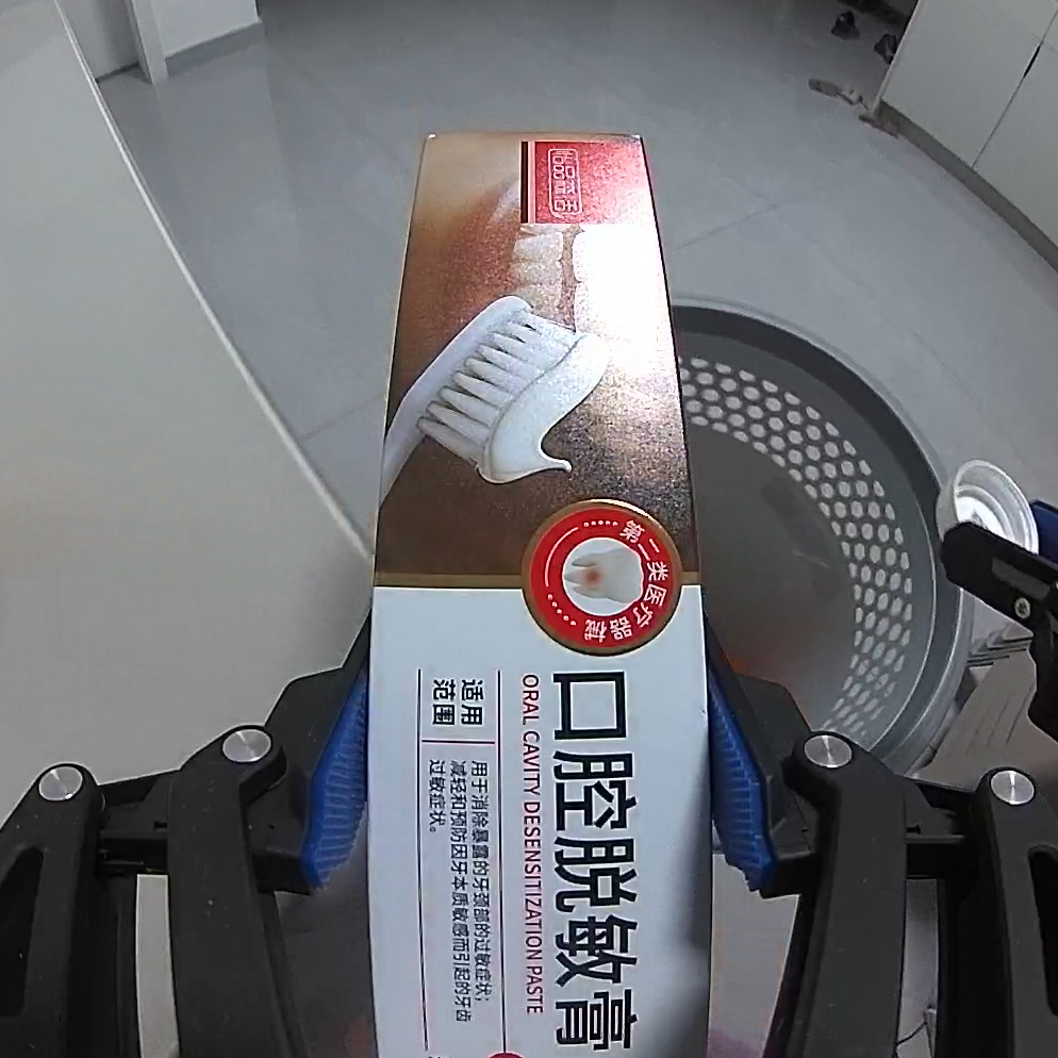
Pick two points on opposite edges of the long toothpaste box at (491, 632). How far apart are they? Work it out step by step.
True span ≈ 5.0 cm
Edges: (372, 634), (701, 629)
Span in pixels = sqrt((701 - 372)^2 + (634 - 629)^2) = 329 px
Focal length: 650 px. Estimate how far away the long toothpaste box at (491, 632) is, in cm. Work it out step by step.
Depth = focal length * true span / span in pixels = 650 * 5.0 / 329 = 9.9 cm
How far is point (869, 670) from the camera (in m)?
0.305
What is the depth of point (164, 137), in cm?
153.2
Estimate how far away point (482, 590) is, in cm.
9.8
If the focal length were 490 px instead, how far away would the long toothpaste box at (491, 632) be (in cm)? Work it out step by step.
Depth = focal length * true span / span in pixels = 490 * 5.0 / 329 = 7.4 cm
